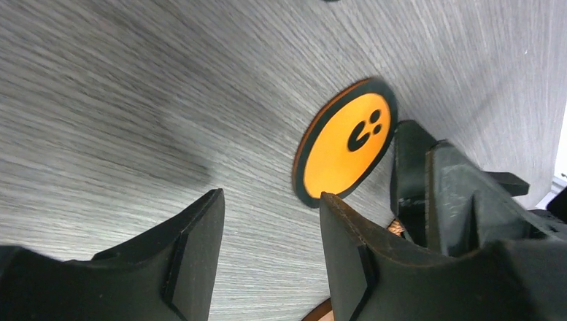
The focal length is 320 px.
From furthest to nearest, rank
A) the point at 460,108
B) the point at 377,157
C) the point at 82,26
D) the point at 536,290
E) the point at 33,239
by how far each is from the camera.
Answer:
the point at 460,108 → the point at 377,157 → the point at 33,239 → the point at 82,26 → the point at 536,290

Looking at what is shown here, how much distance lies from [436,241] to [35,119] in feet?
0.652

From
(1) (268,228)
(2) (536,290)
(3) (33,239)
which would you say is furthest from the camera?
(1) (268,228)

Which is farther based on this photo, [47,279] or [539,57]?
[539,57]

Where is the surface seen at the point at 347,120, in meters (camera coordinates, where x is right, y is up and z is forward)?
(0.037, 0.023, 0.184)

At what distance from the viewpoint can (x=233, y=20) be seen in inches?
4.61

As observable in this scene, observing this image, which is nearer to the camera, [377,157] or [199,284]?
[199,284]

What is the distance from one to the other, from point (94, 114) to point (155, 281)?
7.3 cm

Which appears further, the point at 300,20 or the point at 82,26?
the point at 300,20

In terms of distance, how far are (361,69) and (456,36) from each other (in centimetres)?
8.1

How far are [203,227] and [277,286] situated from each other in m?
0.173

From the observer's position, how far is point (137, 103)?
0.115m

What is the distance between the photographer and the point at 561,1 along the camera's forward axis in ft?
0.834

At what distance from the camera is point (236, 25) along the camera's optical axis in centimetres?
11.9

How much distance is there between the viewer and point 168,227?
9.4 cm

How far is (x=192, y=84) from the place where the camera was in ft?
0.401

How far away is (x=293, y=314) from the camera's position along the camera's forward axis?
0.307 metres

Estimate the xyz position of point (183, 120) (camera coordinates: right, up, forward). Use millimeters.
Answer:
(-41, 16, 129)

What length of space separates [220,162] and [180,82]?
0.151 feet

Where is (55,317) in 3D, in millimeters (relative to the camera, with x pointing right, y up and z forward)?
(-30, -20, 40)

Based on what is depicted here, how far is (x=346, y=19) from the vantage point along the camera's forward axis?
0.479ft

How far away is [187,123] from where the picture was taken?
13.1 centimetres
